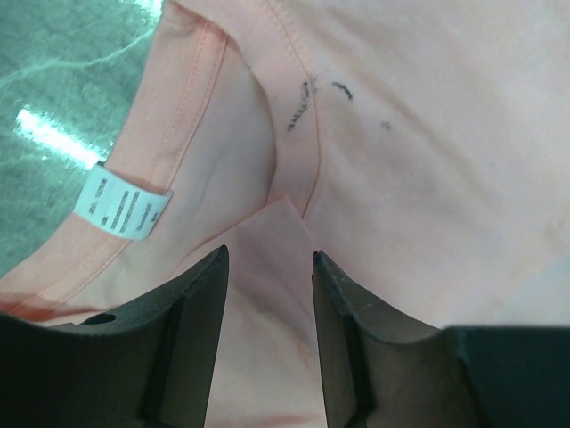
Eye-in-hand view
1. To get to the pink t-shirt at x=388, y=135 in this view, which way must the white care tag slide, left or right?
right
2. As seen in the frame, should the pink t-shirt at x=388, y=135 be carried up or down to reach the white care tag?
down
